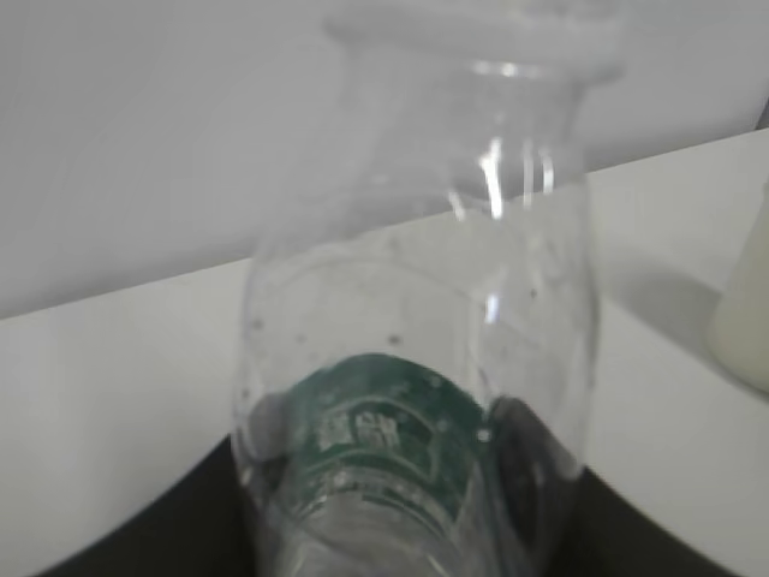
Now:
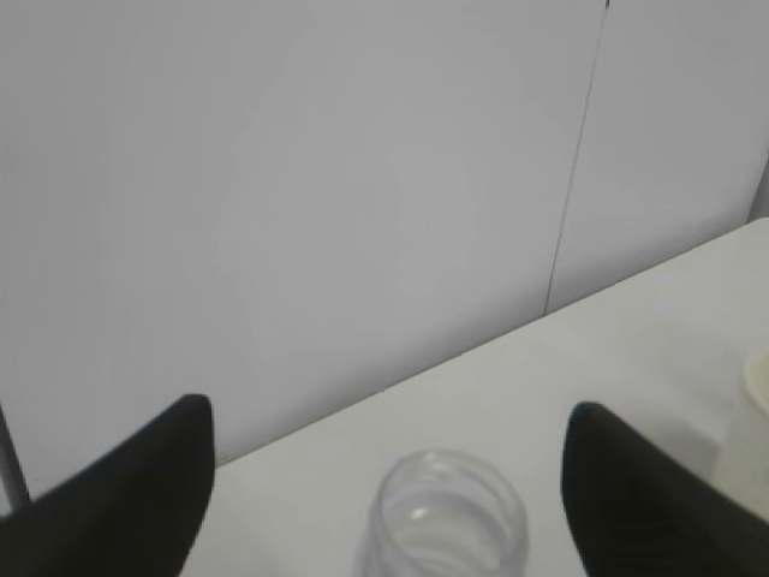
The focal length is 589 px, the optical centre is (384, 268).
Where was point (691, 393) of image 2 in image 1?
[701, 259]
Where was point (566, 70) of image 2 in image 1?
out of view
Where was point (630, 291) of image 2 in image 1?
[634, 171]
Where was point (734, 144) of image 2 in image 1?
[753, 35]
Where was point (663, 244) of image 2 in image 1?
[668, 137]
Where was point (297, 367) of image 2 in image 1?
[267, 175]
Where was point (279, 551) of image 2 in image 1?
[234, 356]
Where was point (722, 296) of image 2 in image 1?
[730, 184]
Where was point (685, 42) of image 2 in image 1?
out of view
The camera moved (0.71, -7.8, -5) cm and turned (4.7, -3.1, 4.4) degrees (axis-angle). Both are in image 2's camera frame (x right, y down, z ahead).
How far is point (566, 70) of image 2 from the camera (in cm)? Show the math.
In image 1: out of view, so can't triangulate
Depth ~ 39.9 cm
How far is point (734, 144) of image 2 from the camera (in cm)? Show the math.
In image 1: (753, 35)
Lens distortion: small
With the camera's turn undone = (753, 35) rotated by (-4.7, 3.1, -4.4) degrees = (769, 54)
Parallax in y = 54 - 144 = -90 px
Pixels from centre = 54 - 268 = -214 px
Depth = (focal length * move down - pixels from centre * move ahead) / parallax = (589 * (-7.8) - (-214) * (-5)) / (-90) = (-4594.2 - 1070) / (-90) = -5664.2 / (-90) = 62.9 cm
